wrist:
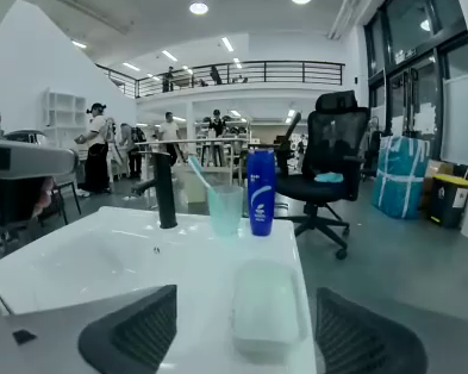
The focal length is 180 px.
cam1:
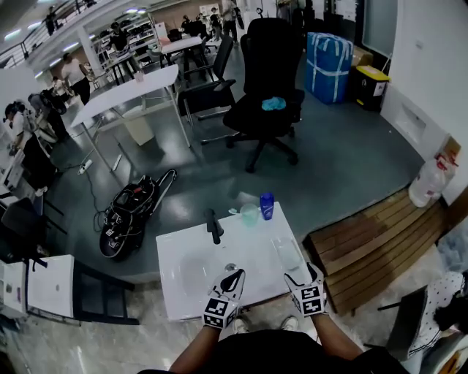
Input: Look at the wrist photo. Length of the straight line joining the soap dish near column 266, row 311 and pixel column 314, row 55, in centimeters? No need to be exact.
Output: 671 centimeters
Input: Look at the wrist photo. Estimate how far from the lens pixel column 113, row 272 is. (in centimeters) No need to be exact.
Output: 26 centimeters
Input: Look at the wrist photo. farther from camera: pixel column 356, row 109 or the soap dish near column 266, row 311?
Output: Pixel column 356, row 109
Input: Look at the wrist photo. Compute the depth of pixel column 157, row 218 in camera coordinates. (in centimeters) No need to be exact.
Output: 47 centimeters
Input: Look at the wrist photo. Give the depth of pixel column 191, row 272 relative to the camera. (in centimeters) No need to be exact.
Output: 27 centimeters
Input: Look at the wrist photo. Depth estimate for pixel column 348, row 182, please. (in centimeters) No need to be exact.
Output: 102 centimeters
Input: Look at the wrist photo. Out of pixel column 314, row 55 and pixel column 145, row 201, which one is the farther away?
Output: Pixel column 314, row 55
